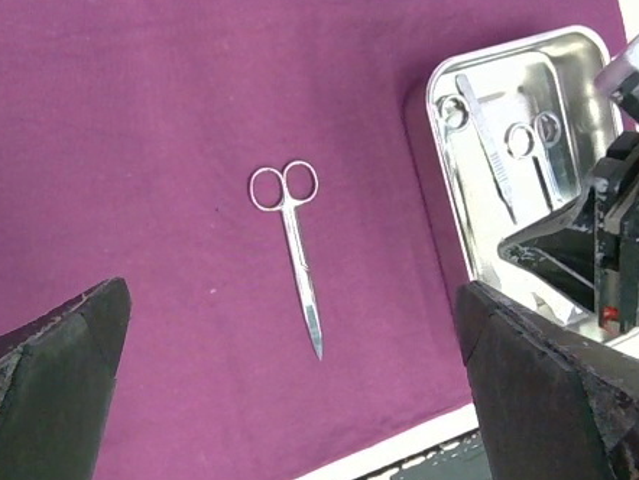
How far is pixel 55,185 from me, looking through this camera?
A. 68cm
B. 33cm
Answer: B.
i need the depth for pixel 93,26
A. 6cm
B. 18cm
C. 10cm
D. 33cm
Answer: D.
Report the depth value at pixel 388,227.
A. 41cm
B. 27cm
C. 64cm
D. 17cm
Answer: A.
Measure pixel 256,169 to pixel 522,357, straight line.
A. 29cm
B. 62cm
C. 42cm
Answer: A.
